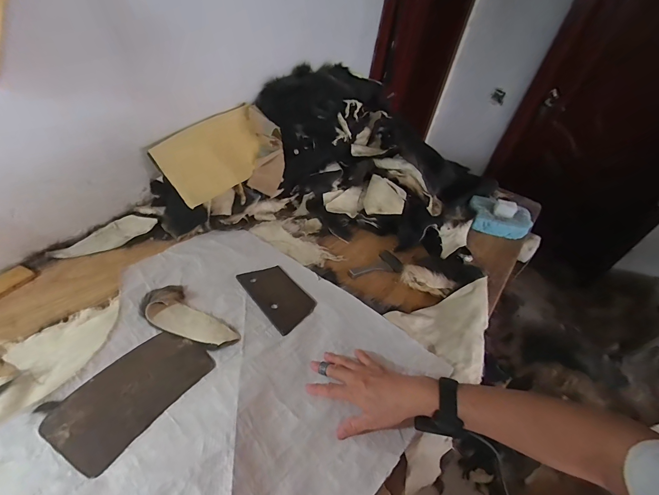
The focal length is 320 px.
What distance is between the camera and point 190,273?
66.1 centimetres

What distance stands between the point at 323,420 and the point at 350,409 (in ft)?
0.144

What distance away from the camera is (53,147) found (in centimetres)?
60.0

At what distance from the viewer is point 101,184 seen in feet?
2.256

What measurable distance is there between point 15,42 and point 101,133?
0.583 feet

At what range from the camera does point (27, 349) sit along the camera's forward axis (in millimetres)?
509

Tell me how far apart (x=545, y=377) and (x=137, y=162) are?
1.842 meters

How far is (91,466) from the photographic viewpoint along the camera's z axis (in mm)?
408

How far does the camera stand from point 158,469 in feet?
1.302

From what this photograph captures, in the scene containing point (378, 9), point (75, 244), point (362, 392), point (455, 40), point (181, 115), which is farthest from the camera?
point (455, 40)

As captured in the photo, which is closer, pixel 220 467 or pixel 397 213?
pixel 220 467

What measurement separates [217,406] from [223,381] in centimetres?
4.1

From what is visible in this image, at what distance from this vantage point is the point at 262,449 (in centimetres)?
43.7

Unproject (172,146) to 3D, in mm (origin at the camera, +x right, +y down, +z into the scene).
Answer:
(-340, -218, 690)

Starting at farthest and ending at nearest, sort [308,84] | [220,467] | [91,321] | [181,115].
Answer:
[308,84] → [181,115] → [91,321] → [220,467]

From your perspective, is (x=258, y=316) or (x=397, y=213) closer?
(x=258, y=316)

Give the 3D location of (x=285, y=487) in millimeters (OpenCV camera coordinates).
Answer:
(-56, 310, 412)

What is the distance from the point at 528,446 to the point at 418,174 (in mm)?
625

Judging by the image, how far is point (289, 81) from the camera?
0.863 metres

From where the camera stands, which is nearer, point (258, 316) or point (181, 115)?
point (258, 316)

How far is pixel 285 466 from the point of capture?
1.414ft

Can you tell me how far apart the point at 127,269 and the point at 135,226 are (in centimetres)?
15.5

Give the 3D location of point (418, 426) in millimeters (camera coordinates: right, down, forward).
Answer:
(131, 263, 470)
